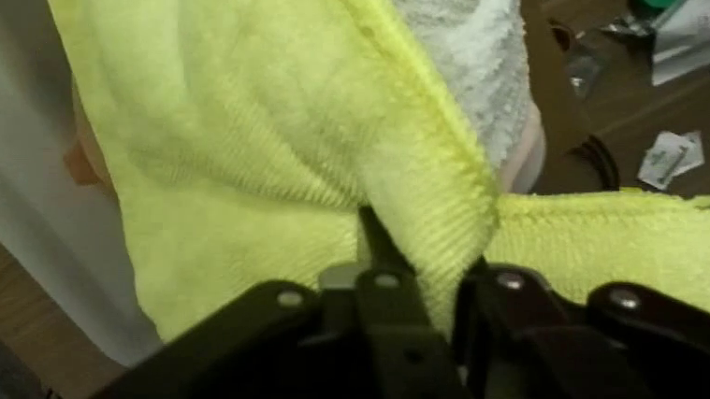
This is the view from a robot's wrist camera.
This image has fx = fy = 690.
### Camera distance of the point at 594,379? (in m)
Around 0.098 m.

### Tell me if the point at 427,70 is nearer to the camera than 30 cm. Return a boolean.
true

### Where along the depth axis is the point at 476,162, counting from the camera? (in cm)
13.1 cm, roughly.

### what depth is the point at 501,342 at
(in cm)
Close to 12.2 cm.

